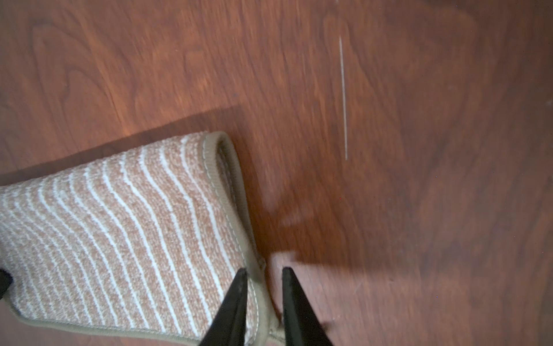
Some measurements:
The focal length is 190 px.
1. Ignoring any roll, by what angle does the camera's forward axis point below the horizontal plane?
approximately 71°
